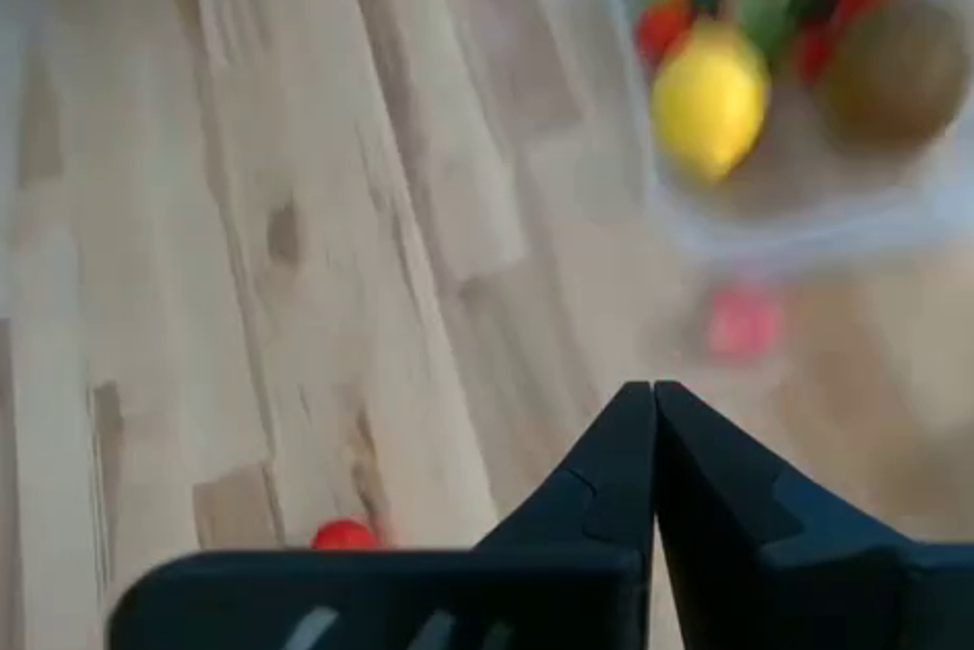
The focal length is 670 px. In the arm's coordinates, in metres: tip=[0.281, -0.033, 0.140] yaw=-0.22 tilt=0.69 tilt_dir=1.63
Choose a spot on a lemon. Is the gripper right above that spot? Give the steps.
Lemon: at (712, 79)
Where the gripper would land: (707, 467)
Error right in the image ≈ 0.013 m
Error up in the image ≈ 0.140 m
Image right, in the arm's axes = (cos(yaw), sin(yaw)) = (cos(-0.22), sin(-0.22)) = (0.976, -0.218)
Image up, in the arm's axes = (-sin(yaw), cos(yaw)) = (0.218, 0.976)
Move = error right × image right + error up × image up = 0.013 × (0.976, -0.218) + 0.140 × (0.218, 0.976) = (0.043, 0.134) m
Goal = tip + move = (0.281, -0.033) + (0.043, 0.134) = (0.324, 0.101) m
Length of the move = √(0.043² + 0.134²) = 0.141 m
Lined up (within 0.02 m)? 0.141 ≥ 0.02, so no
